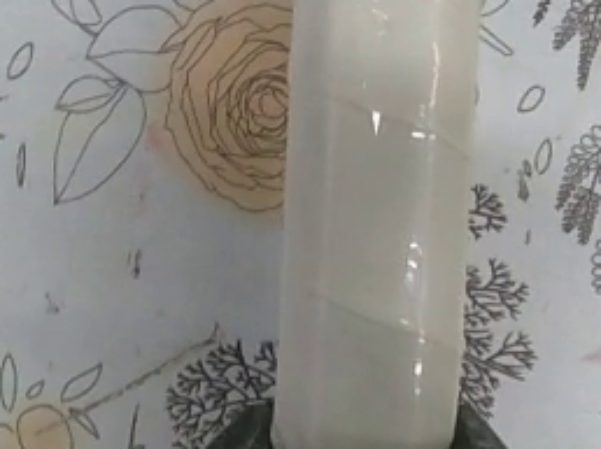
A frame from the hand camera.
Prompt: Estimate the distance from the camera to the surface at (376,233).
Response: 12.0 centimetres

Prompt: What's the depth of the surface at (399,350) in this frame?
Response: 11.7 centimetres

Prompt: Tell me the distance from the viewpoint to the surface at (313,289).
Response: 12.0 centimetres

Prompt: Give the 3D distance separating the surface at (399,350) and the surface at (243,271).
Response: 5.8 centimetres

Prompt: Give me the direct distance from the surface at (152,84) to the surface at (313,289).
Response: 6.7 centimetres

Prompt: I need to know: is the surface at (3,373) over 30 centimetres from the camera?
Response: no

